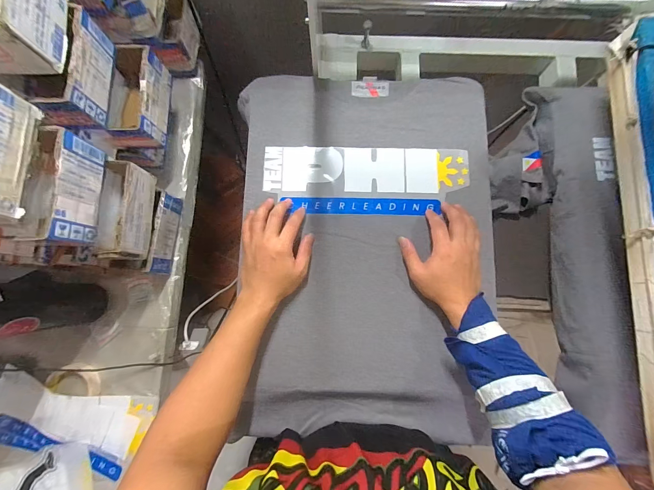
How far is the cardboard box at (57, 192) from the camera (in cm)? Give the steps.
Edge pixels: (63, 128), (31, 240)
Real size ~ 16.5 cm
Size in the image = sqrt((63 - 31)**2 + (240 - 128)**2) = 116 px
Focal length ~ 290 px
Distance = focal length * real size / size in the image = 290 * 16.5 / 116 = 41.2 cm
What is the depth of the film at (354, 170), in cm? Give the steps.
Edge pixels: (263, 169), (468, 172)
Real size ~ 33.7 cm
Size in the image = sqrt((468 - 263)**2 + (172 - 169)**2) = 205 px
Distance = focal length * real size / size in the image = 290 * 33.7 / 205 = 47.7 cm
